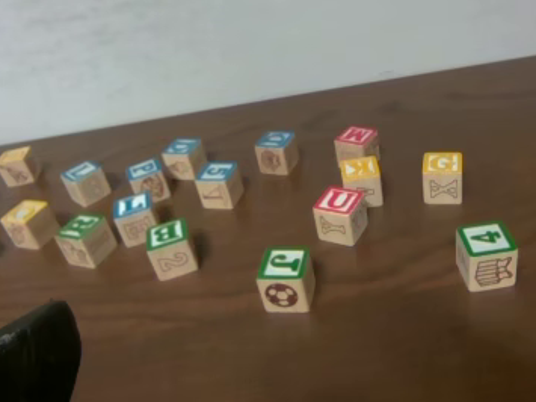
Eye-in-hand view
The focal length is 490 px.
- Does the cube at pixel column 172, row 257 measure under 0.8 inches across?
[a] No
[b] Yes
- [a]
- Going by the photo, to move the cube at pixel column 172, row 257 to where the block at pixel column 488, row 254 is, would you go right or left?
[a] right
[b] left
- [a]
